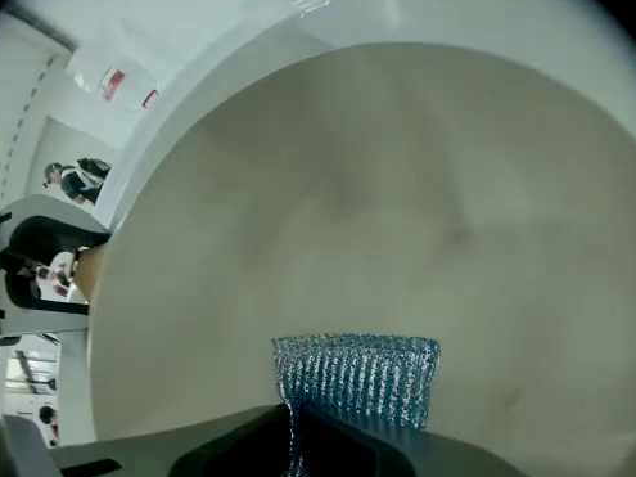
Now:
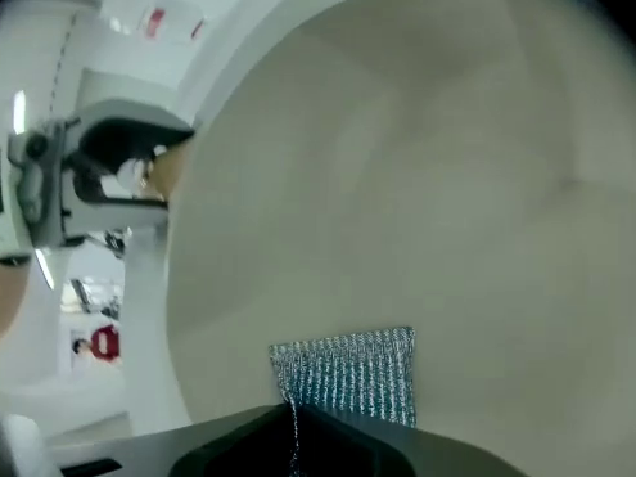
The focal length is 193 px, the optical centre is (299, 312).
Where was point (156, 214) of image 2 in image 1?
[78, 318]
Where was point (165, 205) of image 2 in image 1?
[86, 308]
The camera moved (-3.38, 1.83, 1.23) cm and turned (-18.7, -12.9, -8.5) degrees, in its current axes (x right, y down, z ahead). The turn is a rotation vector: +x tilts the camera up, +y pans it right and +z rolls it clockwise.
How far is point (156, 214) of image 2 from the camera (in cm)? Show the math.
Same point in image 1: (78, 318)
Lens distortion: too large to triangulate
Depth by eye ~ 11.9 cm
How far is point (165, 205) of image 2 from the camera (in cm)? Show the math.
Same point in image 1: (86, 308)
Lens distortion: too large to triangulate
Depth by eye ~ 12.0 cm
